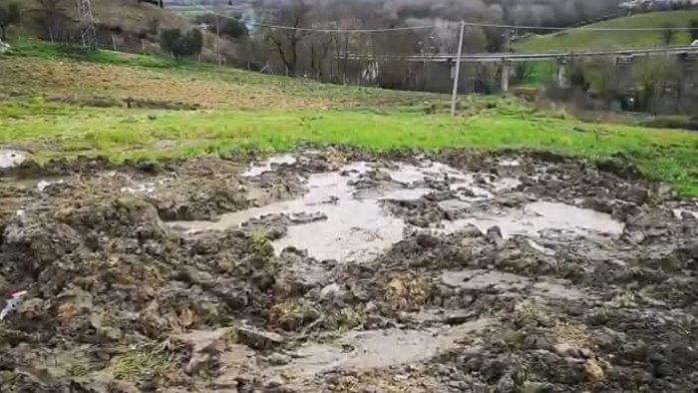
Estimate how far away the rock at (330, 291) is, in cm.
916.4
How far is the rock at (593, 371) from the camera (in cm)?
685.9
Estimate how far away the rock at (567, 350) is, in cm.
718.9
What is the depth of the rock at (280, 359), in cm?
725.4
